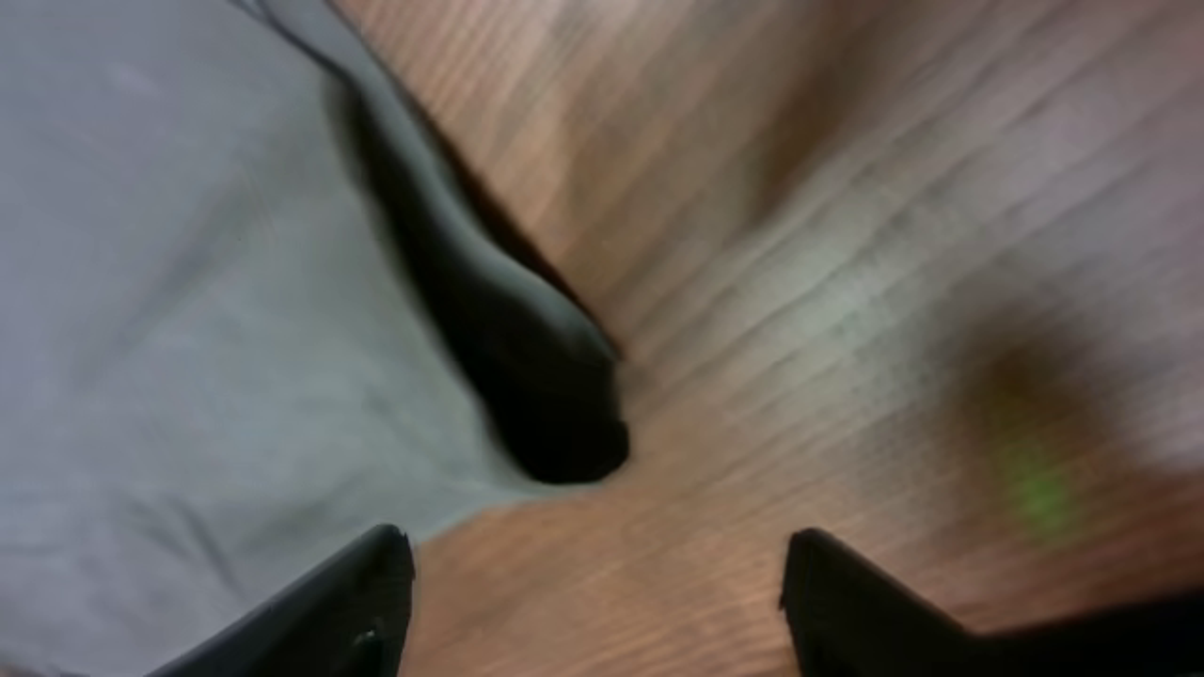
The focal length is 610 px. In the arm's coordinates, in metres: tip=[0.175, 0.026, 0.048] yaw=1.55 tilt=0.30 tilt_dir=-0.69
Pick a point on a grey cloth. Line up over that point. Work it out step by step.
Grey cloth: at (239, 410)
Spot straight below the gripper: (647, 329)
Gap right in the image ~ -0.129 m
Gap up in the image ~ -0.054 m
Image right, in the arm's axes = (cos(yaw), sin(yaw)) = (cos(1.55), sin(1.55)) = (0.021, 1.000)
Image up, in the arm's axes = (-sin(yaw), cos(yaw)) = (-1.000, 0.021)
Move = gap right * image right + gap up * image up = -0.129 * (0.021, 1.000) + (-0.054) * (-1.000, 0.021) = (0.051, -0.130) m
New position = tip + move = (0.175, 0.026) + (0.051, -0.130) = (0.226, -0.104) m
Distance to move = sqrt(0.051**2 + (-0.130)**2) = 0.140 m
Already lined up (within 0.02 m)? 0.140 >= 0.02, so no
